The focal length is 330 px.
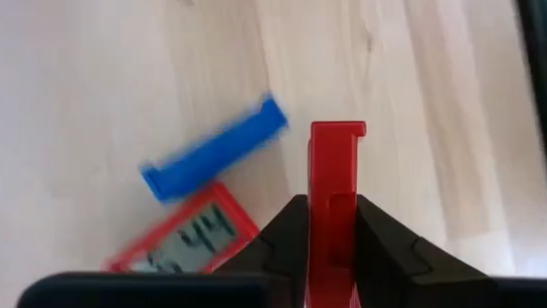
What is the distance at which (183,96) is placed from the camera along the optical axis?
0.543 feet

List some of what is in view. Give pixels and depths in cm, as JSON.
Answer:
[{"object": "display", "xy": [188, 240], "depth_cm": 14.7}]

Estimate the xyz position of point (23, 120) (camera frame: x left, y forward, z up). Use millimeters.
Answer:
(111, 151, 15)

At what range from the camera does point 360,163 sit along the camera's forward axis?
0.596 feet

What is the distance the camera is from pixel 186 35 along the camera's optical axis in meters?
0.168

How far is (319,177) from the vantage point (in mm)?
84

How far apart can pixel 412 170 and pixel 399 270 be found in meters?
0.142

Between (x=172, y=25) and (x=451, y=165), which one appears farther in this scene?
(x=451, y=165)

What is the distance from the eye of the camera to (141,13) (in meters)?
0.164

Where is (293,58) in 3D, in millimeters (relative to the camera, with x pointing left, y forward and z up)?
(-12, 179, 52)

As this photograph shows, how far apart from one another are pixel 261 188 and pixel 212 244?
0.038 m

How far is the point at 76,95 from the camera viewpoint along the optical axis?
15.6 centimetres

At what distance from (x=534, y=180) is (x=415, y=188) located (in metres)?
0.094

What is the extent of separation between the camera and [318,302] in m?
0.083

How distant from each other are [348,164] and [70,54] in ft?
0.472

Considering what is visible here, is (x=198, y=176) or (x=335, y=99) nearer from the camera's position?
(x=198, y=176)

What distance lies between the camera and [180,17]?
0.168 m

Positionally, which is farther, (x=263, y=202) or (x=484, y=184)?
(x=484, y=184)
